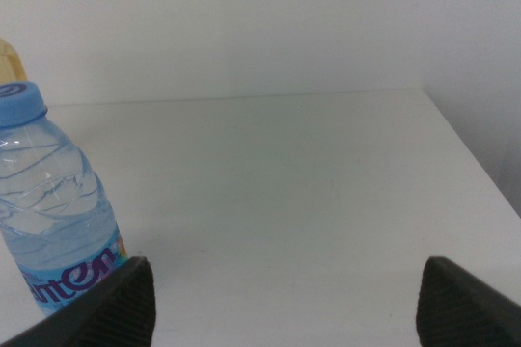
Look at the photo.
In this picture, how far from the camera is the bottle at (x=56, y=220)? 25.2 cm
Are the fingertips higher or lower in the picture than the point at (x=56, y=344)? higher
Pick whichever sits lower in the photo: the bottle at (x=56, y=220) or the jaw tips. the jaw tips
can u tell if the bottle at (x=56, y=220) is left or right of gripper left
